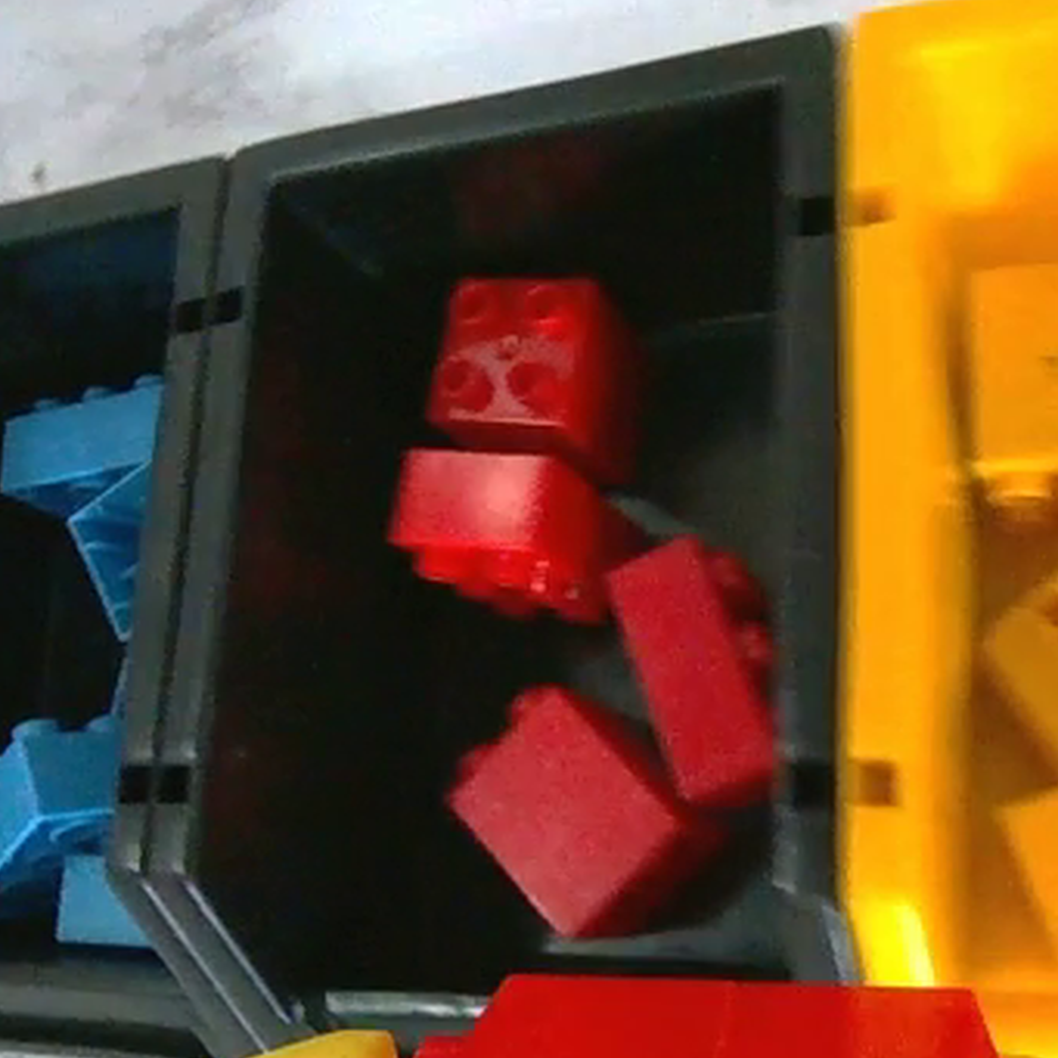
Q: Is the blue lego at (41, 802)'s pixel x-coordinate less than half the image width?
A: yes
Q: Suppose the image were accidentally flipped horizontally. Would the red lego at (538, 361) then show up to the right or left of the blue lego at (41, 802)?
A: left
